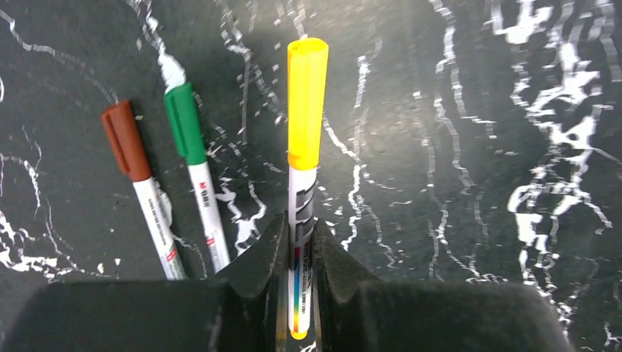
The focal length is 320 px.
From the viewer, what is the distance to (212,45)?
0.16 metres

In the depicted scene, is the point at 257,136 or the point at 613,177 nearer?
the point at 257,136

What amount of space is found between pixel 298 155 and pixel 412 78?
0.10 meters

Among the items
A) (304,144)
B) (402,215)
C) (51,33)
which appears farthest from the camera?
(402,215)

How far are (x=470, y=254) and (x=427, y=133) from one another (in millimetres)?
101

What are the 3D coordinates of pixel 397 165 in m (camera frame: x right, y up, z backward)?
(0.057, 0.008, -0.194)

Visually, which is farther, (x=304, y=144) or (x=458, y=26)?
(x=458, y=26)

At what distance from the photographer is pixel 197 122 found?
164mm

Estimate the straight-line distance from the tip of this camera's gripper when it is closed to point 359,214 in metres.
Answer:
0.07

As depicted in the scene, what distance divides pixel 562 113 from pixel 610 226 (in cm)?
10.9

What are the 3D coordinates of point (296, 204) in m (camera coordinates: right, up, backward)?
(-0.003, -0.010, -0.122)

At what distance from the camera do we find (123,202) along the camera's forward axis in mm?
183

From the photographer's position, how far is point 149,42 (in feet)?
0.51

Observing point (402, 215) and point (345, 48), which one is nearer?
point (345, 48)

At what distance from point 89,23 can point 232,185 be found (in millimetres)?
105

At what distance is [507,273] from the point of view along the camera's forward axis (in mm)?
238

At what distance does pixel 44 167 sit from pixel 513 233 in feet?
0.98

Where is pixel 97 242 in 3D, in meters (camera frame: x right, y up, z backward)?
(-0.126, -0.039, -0.191)

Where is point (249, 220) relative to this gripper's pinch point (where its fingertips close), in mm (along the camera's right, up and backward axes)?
(-33, -7, -48)

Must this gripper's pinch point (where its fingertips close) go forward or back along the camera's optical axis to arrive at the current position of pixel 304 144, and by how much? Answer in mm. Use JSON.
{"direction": "back", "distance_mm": 42}

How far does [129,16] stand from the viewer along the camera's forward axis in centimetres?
14.9

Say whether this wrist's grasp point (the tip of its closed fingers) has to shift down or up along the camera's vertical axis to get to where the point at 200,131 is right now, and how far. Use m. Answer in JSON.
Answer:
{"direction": "up", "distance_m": 0.044}

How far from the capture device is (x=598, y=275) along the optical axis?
250mm

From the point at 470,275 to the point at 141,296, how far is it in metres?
0.25

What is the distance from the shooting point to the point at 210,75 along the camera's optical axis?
0.16 m

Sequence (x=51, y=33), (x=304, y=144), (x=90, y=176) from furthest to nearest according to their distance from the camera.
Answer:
(x=90, y=176), (x=51, y=33), (x=304, y=144)

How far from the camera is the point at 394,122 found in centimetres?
18.4
